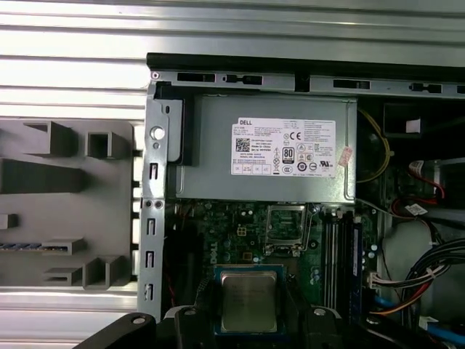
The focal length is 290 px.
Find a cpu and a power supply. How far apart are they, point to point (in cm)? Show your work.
Cpu: pixel (249, 299), depth ≈ 15.0 cm
Power supply: pixel (269, 153), depth ≈ 21.3 cm
Offset across the image ≈ 8.4 cm
Depth offset = 21.3 − 15.0 = 6.3 cm
Total distance = √(offset across the image² + depth offset²) = √(8.4² + 6.3²) = 10.5 cm
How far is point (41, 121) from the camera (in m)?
0.328
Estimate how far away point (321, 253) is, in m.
0.353
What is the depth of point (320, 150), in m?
0.214
